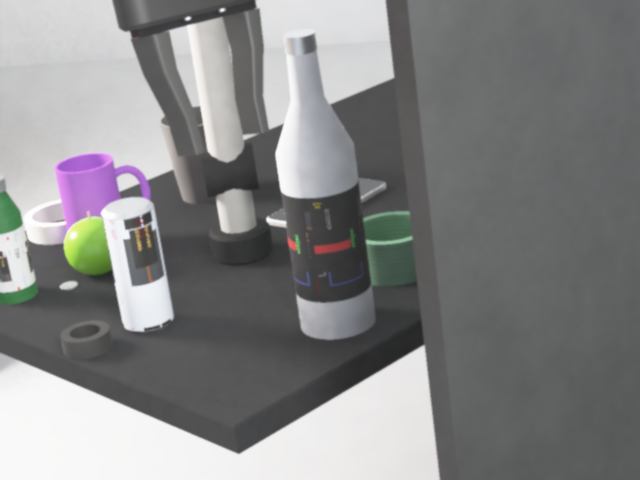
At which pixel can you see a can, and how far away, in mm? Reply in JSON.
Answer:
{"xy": [138, 265], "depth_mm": 1512}

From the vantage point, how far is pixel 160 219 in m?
1.855

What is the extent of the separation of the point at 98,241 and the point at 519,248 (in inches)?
26.95

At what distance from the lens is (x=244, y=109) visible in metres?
1.140

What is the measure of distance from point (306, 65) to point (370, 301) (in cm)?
25.0

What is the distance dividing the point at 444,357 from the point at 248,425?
318 millimetres

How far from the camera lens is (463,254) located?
1.074 m

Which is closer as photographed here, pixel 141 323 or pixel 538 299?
pixel 538 299

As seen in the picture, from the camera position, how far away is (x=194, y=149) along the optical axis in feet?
3.575

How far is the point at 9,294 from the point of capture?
1659mm

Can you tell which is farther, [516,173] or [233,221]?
[233,221]

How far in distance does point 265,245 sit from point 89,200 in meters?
0.218

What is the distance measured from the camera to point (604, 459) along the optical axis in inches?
49.52

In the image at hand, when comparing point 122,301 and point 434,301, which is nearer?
point 434,301

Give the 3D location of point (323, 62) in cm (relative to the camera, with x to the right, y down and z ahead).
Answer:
(1.2, -59.4, 499.9)

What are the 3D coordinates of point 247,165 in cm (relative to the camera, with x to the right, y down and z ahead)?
(-8.0, -8.2, 164.9)

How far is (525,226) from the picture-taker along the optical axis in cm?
112.0

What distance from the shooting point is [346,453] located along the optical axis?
259.1 cm
